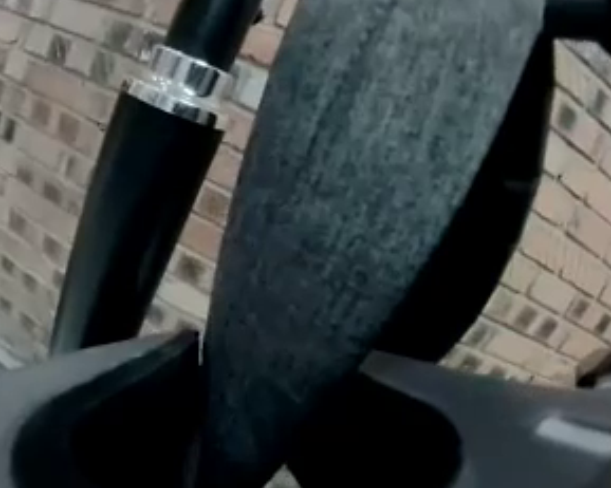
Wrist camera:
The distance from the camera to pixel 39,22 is 0.34 m.
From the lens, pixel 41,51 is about 0.36 m away.
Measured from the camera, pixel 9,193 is 0.46 m away.
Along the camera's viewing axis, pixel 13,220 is 0.48 m out.
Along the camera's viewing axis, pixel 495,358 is 0.57 m out.
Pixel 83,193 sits 0.45 m from the camera.
